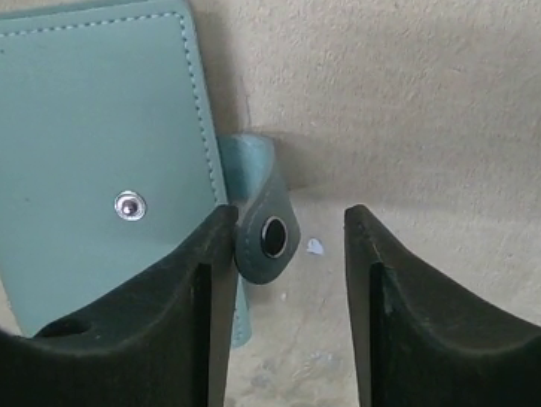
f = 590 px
The surface at (306, 281) closer than the surface at (154, 184)?

No.

how far between the surface at (49, 24) and the surface at (288, 160)
No need to be exact. Reply in plain English.

distance from the surface at (49, 24) to the surface at (288, 160) is roughly 7 cm

How far into the scene is the surface at (49, 24), counting from the camera? No need to be exact. Reply in plain English.

The depth of the surface at (49, 24) is 14 cm.

If I'm looking through this camera, how far away is the surface at (312, 400)? No need to be exact. Reply in plain English.

The photo places the surface at (312, 400) at a depth of 21 cm.

I want to know how far the surface at (139, 190) is from the camera. No need to be exact. Reply in plain English.

Along the camera's viewing axis, the surface at (139, 190) is 16 cm out.

Say the depth of the surface at (288, 160). No need to be exact. Reply in plain English.

In camera coordinates, the surface at (288, 160) has a depth of 17 cm.

How far do you reckon the surface at (154, 184) is from the surface at (306, 281)? No need to be exact. Reply in plain English.

The 3D distance between the surface at (154, 184) and the surface at (306, 281) comes to 6 cm.

Estimate how far from the lens the surface at (514, 117) is. No need to be exact. Reply in plain English.

In camera coordinates, the surface at (514, 117) has a depth of 15 cm.

